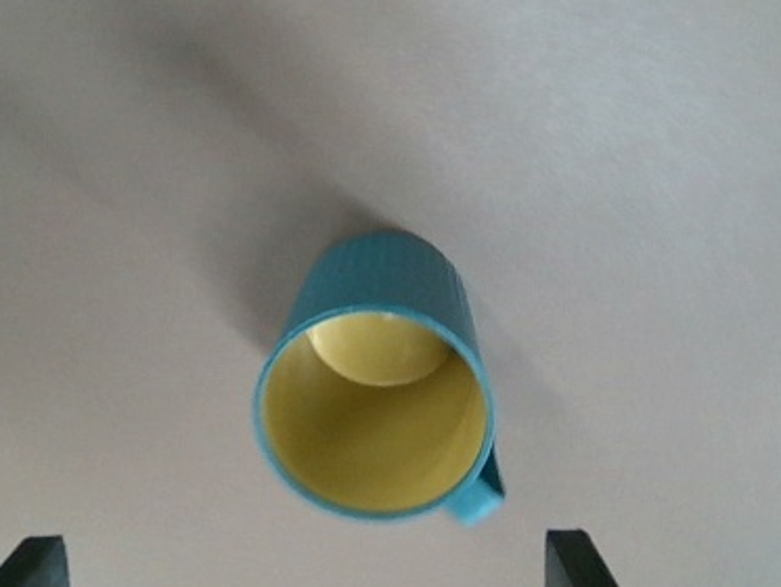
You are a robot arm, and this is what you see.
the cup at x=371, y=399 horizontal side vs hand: right
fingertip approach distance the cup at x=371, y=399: 7 inches
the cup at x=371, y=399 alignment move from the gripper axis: 1 inch right; 1 inch down
